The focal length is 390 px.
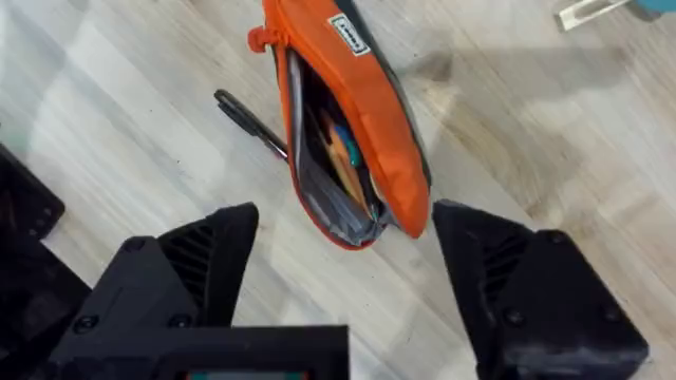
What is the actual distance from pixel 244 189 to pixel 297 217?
0.064m

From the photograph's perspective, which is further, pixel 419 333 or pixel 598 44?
pixel 419 333

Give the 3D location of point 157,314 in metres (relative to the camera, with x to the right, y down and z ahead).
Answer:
(-0.053, 0.037, 0.110)

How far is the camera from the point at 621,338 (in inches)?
3.94

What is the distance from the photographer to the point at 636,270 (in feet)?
1.164

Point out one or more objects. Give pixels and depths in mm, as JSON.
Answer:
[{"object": "bag", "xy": [364, 106], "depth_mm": 271}]

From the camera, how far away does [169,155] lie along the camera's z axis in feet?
1.366

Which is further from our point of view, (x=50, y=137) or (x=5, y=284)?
(x=5, y=284)

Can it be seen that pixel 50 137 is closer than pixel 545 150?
No

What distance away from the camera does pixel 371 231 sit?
0.348 metres

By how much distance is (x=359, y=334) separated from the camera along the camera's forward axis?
0.432 meters

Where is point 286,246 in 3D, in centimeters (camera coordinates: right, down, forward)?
(-6.1, 6.7, 41.9)

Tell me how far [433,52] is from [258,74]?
0.541 feet

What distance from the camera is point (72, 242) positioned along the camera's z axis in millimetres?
476

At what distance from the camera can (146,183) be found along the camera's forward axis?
431 millimetres

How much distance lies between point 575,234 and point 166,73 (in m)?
0.426

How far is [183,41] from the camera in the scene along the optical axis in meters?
0.378

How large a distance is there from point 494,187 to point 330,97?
173 millimetres
